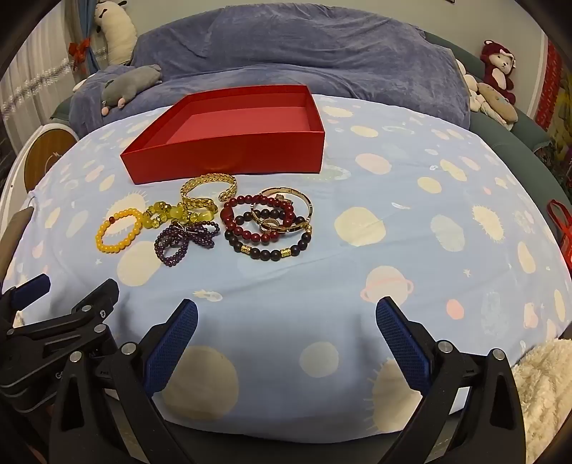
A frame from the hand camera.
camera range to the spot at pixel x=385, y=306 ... 10.1 centimetres
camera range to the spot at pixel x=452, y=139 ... 35.3 centimetres
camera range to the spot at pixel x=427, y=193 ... 22.3 centimetres
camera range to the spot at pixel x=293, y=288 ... 15.5 centimetres
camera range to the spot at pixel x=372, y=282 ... 15.6 centimetres
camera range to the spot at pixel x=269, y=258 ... 17.0 centimetres
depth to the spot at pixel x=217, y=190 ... 22.1 centimetres
